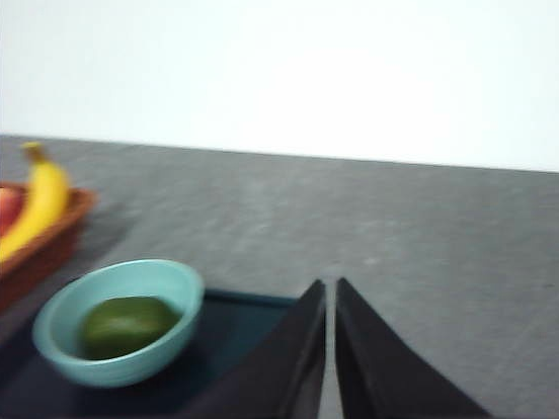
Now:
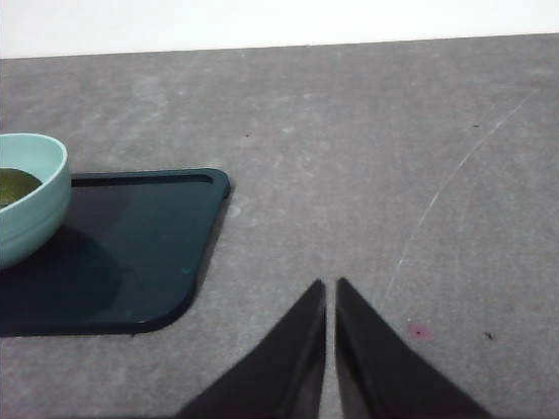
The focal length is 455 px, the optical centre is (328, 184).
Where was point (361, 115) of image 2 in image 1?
[438, 255]
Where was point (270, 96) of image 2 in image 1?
[358, 219]
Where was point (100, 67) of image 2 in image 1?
[217, 165]
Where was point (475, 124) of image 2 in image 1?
[547, 284]
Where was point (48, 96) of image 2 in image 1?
[174, 193]
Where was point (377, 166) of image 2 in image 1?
[449, 319]
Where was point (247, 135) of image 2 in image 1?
[336, 262]
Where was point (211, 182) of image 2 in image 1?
hidden
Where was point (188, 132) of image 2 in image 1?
[286, 251]
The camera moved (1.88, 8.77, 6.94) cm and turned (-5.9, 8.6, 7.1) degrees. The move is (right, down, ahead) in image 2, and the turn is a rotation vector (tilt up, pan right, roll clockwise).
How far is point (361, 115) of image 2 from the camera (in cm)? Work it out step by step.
In image 1: (438, 255)
Lens distortion: small
Without the rotation = (438, 255) rotated by (5.9, -8.6, -7.1) degrees = (372, 197)
Disparity in y = 197 − 115 = 82 px
Pixels from centre = 197 − 184 = 13 px
Depth = (focal length × move down − pixels from centre × move ahead) / disparity = (455 × 8.77 − 13 × 6.94) / 82 = (3990.35 − 90.22) / 82 = 3900.13 / 82 = 47.6 cm
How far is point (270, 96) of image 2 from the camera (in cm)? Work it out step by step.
In image 1: (358, 219)
Lens distortion: small
Without the rotation = (358, 219) rotated by (5.9, -8.6, -7.1) degrees = (291, 172)
Disparity in y = 172 − 96 = 76 px
Pixels from centre = 172 − 184 = -12 px
Depth = (focal length × move down − pixels from centre × move ahead) / disparity = (455 × 8.77 − (-12) × 6.94) / 76 = (3990.35 − (-83.28)) / 76 = 4073.63 / 76 = 53.6 cm
